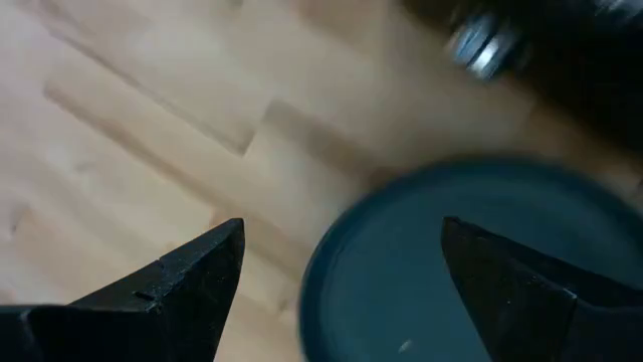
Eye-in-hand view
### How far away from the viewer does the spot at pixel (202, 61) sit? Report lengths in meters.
Approx. 0.207 m.

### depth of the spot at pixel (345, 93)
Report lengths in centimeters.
Approx. 19.4 cm.

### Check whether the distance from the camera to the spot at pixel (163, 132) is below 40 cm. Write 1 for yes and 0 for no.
1

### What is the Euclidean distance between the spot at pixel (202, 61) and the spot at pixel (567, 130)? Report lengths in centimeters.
Approx. 21.5 cm.

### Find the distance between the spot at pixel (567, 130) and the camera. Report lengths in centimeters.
Approx. 17.2 cm.

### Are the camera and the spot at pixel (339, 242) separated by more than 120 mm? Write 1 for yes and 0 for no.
1

